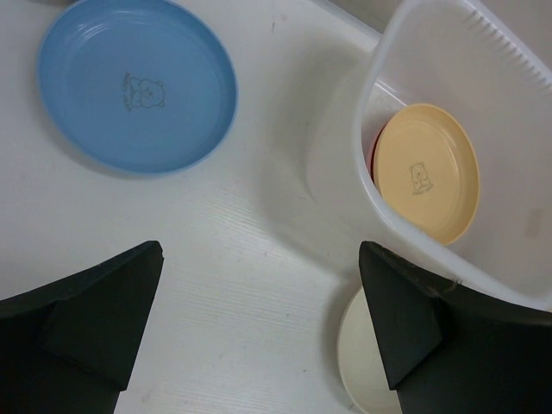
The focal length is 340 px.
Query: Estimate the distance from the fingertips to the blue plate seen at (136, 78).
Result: 30.8 cm
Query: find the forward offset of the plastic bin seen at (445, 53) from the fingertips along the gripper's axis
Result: 33.8 cm
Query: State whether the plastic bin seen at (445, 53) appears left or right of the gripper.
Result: right
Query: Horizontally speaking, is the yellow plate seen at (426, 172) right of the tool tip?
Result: yes
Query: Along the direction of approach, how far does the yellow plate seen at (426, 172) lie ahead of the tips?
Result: 26.9 cm
